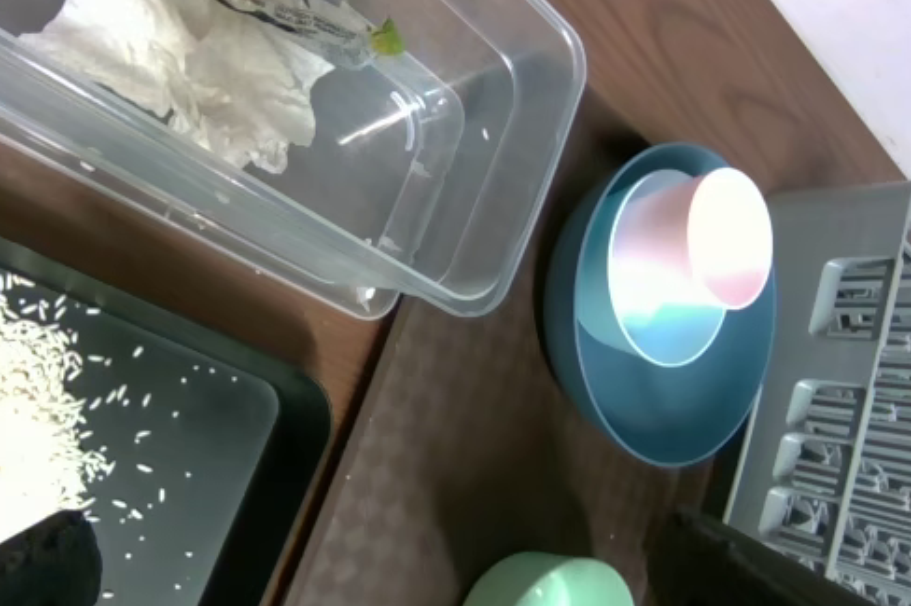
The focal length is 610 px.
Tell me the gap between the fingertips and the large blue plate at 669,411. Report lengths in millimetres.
380 mm
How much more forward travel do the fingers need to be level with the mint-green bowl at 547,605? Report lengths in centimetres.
18.1 cm
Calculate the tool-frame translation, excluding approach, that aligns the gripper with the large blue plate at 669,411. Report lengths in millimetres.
right: 206 mm; down: 162 mm
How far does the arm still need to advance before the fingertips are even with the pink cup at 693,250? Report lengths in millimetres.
226 mm
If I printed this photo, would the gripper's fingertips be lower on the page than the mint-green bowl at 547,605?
no
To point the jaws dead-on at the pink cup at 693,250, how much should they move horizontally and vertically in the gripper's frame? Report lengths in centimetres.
right: 16.8 cm; down: 3.0 cm
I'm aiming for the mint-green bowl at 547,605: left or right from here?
right
